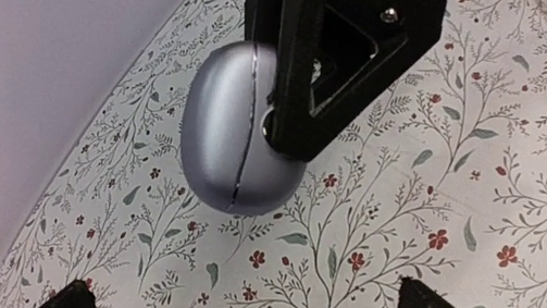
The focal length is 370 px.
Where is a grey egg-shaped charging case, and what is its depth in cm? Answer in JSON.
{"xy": [234, 171], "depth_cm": 12.1}
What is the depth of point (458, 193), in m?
0.288
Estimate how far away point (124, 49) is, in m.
0.709
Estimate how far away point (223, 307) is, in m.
0.322
